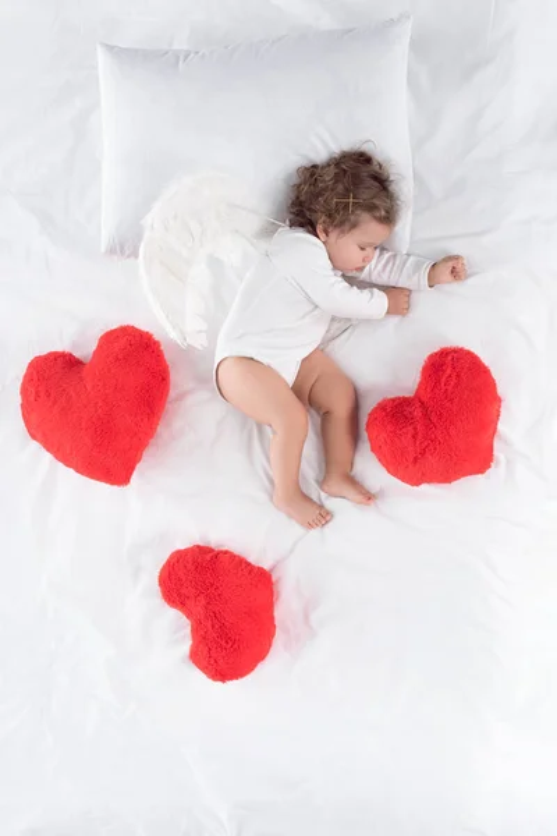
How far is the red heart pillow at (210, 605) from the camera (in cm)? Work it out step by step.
Edge pixels: (216, 548), (216, 681)
Physical span ≈ 20.4 cm
Apparent span = 681 - 548 = 133 px
Focal length ≈ 830 px
Depth = focal length * physical span / apparent span = 830 * 20.4 / 133 = 127.3 cm
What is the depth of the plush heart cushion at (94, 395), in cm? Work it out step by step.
Edge pixels: (119, 326), (118, 486)
Physical span ≈ 25.9 cm
Apparent span = sqrt((119 - 118)^2 + (486 - 326)^2) = 160 px
Depth = focal length * physical span / apparent span = 830 * 25.9 / 160 = 134.4 cm
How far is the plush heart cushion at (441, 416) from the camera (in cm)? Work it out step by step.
Edge pixels: (444, 347), (443, 484)
Physical span ≈ 20.8 cm
Apparent span = sqrt((444 - 443)^2 + (484 - 347)^2) = 137 px
Depth = focal length * physical span / apparent span = 830 * 20.8 / 137 = 126.0 cm
